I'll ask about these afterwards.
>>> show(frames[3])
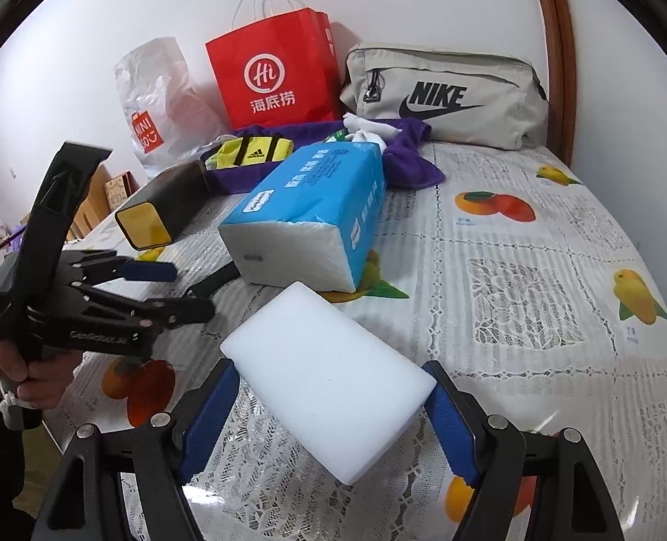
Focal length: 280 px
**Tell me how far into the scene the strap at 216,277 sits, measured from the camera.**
214 mm

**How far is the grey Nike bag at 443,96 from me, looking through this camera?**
362 mm

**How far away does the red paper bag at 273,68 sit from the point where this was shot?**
428 mm

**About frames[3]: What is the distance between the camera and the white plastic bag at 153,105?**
421 mm

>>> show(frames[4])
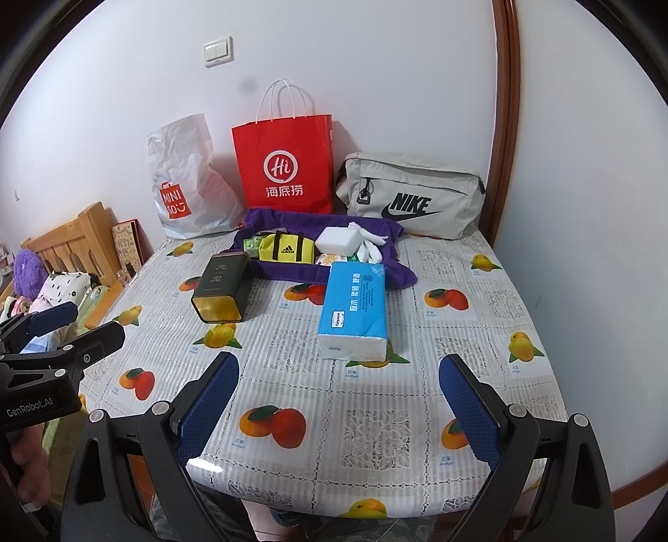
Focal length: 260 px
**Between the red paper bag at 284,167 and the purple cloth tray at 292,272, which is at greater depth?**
the red paper bag

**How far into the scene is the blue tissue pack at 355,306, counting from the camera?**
341 mm

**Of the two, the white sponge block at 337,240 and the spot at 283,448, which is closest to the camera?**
the spot at 283,448

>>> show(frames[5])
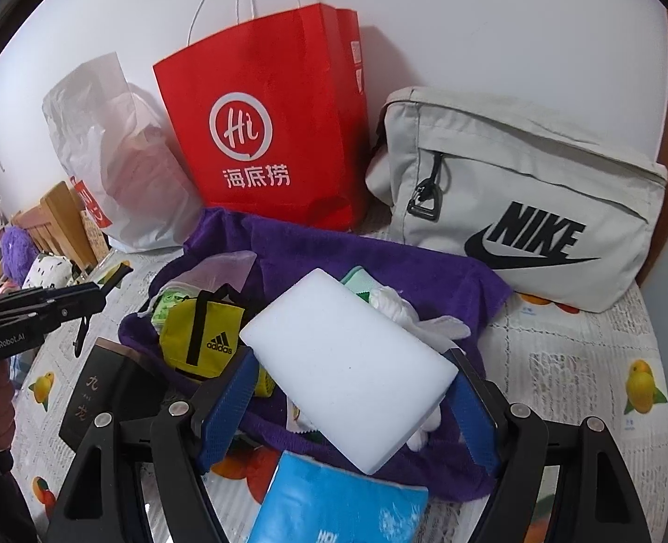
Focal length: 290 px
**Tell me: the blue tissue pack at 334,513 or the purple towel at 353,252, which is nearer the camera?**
the blue tissue pack

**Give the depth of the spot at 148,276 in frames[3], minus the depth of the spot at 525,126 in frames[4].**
-244 mm

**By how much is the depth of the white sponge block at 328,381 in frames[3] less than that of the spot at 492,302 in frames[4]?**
319 mm

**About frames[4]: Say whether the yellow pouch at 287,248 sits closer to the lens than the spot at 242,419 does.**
no

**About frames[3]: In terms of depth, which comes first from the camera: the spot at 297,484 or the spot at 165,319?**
the spot at 297,484

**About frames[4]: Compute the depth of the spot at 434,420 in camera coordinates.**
266 mm

